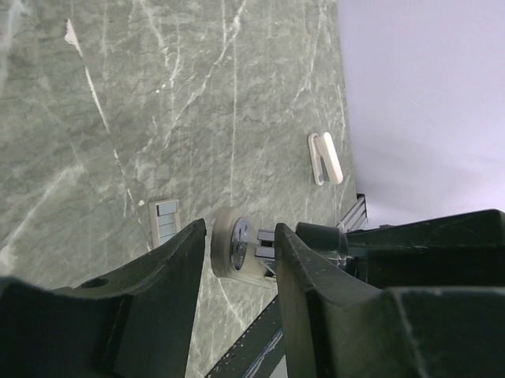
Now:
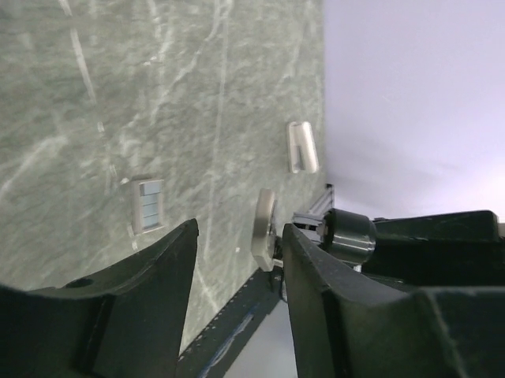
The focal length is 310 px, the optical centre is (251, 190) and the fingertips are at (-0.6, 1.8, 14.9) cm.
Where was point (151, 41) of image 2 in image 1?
[161, 70]
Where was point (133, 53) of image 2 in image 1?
[144, 84]
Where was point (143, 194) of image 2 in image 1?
[159, 214]
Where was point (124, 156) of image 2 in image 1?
[139, 179]
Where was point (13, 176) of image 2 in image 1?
[37, 204]
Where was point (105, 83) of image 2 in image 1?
[118, 113]
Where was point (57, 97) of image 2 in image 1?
[74, 130]
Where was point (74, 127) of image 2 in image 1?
[91, 156]
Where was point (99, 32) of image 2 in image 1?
[111, 68]
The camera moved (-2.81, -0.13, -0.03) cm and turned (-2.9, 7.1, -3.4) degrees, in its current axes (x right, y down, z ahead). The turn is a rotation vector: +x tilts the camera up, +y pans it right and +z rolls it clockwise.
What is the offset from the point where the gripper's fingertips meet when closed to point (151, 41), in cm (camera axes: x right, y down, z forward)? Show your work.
Same point in image 1: (161, 70)
Lens distortion: small
With the camera's turn undone = (161, 70) rotated by (2.9, -7.1, 3.4) degrees = (123, 39)
Shift in x = 123 − 151 = -28 px
Pixels from centre = 123 − 251 = -128 px
Depth = (focal length × move right − pixels from centre × move ahead) ÷ shift = (310 × (-2.81) − (-128) × (-0.03)) ÷ (-28) = (-871.1 − 3.84) ÷ (-28) = -874.94 ÷ (-28) = 31.2 cm
Right of the camera ≈ -10.1 cm
Down from the camera ≈ -15.3 cm
From the fingertips = (right, down, depth) − fingertips = (-10.1, -15.3, 31.2) − (-0.6, 1.8, 14.9) = (-9.5, -17.1, 16.3) cm
Would the fingertips close on that exact spot? no
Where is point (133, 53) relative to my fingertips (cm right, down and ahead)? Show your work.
Same point in image 1: (144, 84)
Lens distortion: small
With the camera's turn undone = (144, 84) rotated by (2.9, -7.1, 3.4) degrees = (104, 52)
Shift in x = 104 − 133 = -29 px
Pixels from centre = 104 − 251 = -147 px
Depth = (focal length × move right − pixels from centre × move ahead) ÷ shift = (310 × (-2.81) − (-147) × (-0.03)) ÷ (-29) = (-871.1 − 4.41) ÷ (-29) = -875.51 ÷ (-29) = 30.2 cm
Right of the camera ≈ -11.6 cm
Down from the camera ≈ -13.5 cm
From the fingertips = (right, down, depth) − fingertips = (-11.6, -13.5, 30.2) − (-0.6, 1.8, 14.9) = (-11.0, -15.3, 15.3) cm
Would the fingertips close on that exact spot? no
